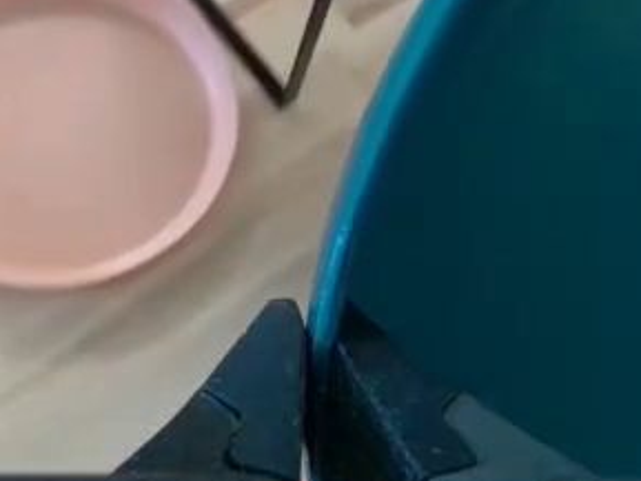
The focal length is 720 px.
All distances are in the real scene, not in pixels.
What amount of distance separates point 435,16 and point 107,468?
0.288m

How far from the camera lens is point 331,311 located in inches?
3.64

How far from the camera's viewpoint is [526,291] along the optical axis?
13.5 cm

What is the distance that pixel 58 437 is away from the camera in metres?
0.319

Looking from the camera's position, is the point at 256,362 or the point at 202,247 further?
the point at 202,247

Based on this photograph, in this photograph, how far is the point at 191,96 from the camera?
390 mm

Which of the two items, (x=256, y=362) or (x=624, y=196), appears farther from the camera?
(x=624, y=196)

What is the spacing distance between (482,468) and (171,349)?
0.973 ft

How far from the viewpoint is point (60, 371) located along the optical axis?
328 mm

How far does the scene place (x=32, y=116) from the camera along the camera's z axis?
362 millimetres

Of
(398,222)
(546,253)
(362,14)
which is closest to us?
(398,222)

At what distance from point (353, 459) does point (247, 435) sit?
1.9 centimetres

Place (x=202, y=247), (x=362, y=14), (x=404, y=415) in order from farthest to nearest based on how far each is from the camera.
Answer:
1. (x=362, y=14)
2. (x=202, y=247)
3. (x=404, y=415)

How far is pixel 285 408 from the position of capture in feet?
0.236

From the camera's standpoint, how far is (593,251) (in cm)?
14.2

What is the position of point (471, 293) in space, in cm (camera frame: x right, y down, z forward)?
(2.6, 0.9, 12.8)

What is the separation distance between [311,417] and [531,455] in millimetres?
34

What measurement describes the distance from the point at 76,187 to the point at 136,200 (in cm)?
3.1

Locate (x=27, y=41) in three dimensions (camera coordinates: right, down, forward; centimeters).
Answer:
(-16.0, -10.9, 37.4)

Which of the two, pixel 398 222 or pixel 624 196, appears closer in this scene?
pixel 398 222

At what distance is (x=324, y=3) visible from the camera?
0.307 metres

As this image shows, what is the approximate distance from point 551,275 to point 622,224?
1.9 centimetres

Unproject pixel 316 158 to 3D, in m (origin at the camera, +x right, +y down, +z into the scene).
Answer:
(-0.003, -0.045, 0.396)
